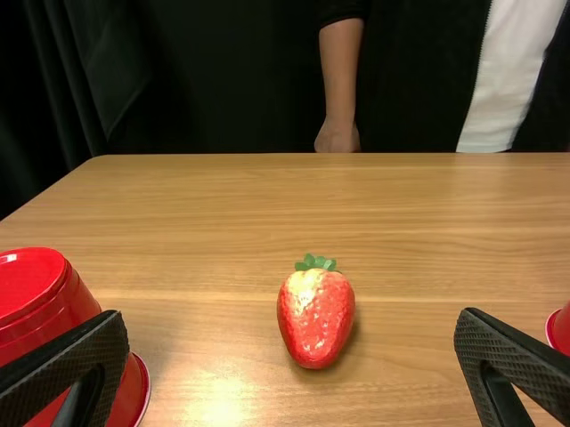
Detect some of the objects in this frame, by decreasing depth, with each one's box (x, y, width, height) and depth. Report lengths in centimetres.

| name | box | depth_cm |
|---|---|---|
| red strawberry | [277, 254, 78, 115] | 25.3 |
| red plastic cup | [0, 248, 151, 179] | 16.8 |

